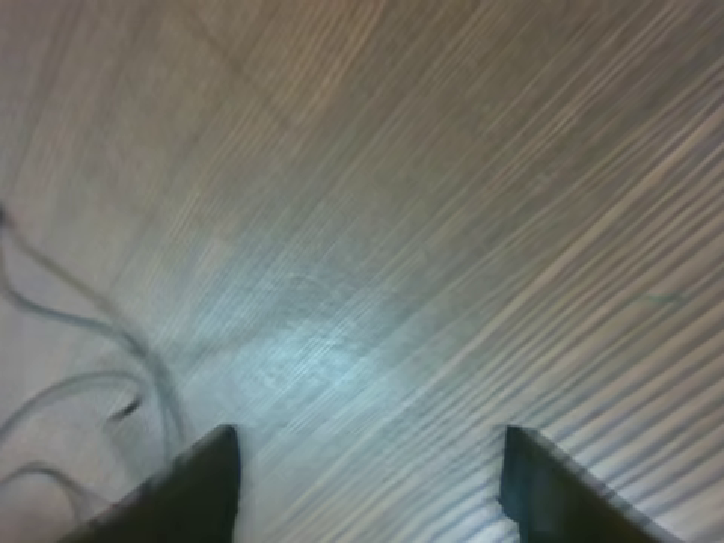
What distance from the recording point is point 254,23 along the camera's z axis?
0.23 meters

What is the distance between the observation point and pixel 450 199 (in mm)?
207

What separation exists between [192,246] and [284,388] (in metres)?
0.09

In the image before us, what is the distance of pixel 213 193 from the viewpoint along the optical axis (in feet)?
0.85

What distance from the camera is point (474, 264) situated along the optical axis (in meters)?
0.21

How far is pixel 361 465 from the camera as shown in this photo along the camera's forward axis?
0.851ft

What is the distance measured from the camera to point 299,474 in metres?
0.28

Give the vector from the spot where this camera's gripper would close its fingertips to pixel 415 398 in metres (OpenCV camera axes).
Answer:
(0.023, 0.027, 0.142)

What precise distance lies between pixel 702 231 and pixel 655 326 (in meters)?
0.04

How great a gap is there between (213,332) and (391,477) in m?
0.13

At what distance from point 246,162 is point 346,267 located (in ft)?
0.24

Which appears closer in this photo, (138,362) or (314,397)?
(314,397)

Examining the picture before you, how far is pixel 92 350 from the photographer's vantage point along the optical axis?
0.33 m

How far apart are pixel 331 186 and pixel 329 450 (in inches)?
5.57

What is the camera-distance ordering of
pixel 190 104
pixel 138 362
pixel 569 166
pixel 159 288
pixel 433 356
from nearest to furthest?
1. pixel 569 166
2. pixel 433 356
3. pixel 190 104
4. pixel 159 288
5. pixel 138 362

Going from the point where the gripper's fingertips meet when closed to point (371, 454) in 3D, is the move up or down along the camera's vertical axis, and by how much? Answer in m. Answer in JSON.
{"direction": "down", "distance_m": 0.061}

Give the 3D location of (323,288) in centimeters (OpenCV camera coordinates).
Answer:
(-1.9, 0.9, 24.4)

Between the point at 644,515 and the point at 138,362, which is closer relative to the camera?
the point at 644,515

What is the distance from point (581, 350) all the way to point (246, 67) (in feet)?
0.65

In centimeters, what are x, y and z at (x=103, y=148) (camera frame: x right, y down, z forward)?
(-14.8, -7.1, 28.4)

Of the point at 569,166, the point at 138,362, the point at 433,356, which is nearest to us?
the point at 569,166

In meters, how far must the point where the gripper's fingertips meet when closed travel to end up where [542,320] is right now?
0.13

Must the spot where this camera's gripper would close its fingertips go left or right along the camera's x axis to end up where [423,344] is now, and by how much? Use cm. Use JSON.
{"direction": "right", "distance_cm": 2.6}

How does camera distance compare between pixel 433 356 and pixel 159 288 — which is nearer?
pixel 433 356

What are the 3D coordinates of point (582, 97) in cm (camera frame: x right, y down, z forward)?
(8.2, -6.5, 17.8)

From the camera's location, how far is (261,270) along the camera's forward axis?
0.843ft

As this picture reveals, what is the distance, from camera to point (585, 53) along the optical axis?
17.4 centimetres
